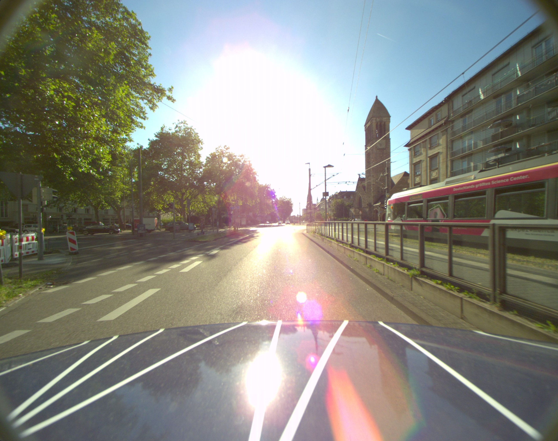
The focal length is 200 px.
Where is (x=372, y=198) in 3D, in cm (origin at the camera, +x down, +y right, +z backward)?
(-954, 3636, -7731)

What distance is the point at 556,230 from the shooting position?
585 cm

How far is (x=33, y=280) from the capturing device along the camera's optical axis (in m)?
5.96

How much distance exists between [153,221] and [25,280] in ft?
90.4

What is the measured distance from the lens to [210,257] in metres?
8.98

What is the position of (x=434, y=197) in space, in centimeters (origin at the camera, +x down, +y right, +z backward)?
(-135, 841, -1070)

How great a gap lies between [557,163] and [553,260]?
3186 mm

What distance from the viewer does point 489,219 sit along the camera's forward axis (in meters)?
7.93

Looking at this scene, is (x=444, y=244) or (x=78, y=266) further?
(x=444, y=244)

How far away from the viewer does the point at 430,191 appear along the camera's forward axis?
1121 cm

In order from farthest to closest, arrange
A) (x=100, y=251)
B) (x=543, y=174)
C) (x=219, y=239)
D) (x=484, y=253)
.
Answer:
(x=219, y=239), (x=100, y=251), (x=484, y=253), (x=543, y=174)

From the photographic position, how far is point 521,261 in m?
6.38

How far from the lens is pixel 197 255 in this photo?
9.57m

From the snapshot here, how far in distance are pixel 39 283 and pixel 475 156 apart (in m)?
38.0

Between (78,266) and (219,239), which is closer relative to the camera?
(78,266)

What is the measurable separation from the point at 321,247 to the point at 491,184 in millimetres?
7245

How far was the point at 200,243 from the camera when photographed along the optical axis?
14.5 meters

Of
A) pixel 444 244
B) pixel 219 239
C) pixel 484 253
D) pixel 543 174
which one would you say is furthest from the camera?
pixel 219 239

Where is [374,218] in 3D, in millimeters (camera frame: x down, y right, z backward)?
(-1716, 36758, -76400)

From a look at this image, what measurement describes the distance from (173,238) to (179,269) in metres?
11.7

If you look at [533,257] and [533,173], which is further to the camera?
[533,257]

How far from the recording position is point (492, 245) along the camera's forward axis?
2242 mm

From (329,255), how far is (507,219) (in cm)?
649
